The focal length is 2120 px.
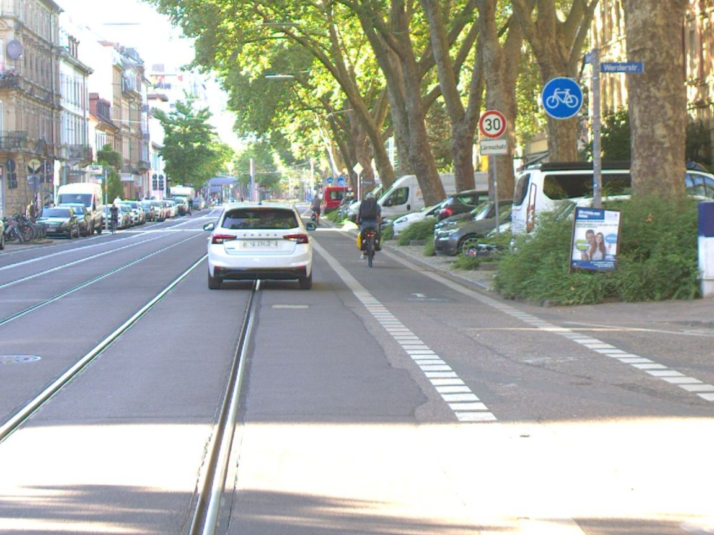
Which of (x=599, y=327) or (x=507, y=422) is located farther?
(x=599, y=327)

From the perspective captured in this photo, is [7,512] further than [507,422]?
No

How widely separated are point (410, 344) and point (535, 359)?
242 cm

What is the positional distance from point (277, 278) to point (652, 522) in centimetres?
2383

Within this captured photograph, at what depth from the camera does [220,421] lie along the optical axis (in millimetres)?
14286

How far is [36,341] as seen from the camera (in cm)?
2246

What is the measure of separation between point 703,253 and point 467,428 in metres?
16.9

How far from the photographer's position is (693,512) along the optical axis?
10629 mm

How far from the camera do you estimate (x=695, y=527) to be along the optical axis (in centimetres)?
1023

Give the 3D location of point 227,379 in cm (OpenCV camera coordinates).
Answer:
(-107, 93, 1758)

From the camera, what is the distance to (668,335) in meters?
23.6

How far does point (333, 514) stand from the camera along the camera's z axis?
33.5 feet

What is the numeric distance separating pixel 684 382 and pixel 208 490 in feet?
22.8

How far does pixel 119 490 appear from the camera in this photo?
36.0 feet

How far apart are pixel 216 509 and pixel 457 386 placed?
667 cm

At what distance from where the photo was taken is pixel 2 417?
14823 mm

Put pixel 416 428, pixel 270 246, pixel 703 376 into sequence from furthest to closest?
pixel 270 246 → pixel 703 376 → pixel 416 428

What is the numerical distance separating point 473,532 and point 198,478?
2050mm

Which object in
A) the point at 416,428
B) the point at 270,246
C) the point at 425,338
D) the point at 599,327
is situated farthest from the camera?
the point at 270,246

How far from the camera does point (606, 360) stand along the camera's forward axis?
19399 mm

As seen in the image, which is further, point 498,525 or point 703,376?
point 703,376

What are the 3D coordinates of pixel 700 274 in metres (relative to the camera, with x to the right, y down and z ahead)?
(4.83, 0.09, 30.16)

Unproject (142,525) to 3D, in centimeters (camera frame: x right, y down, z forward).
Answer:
(-99, 118, 979)
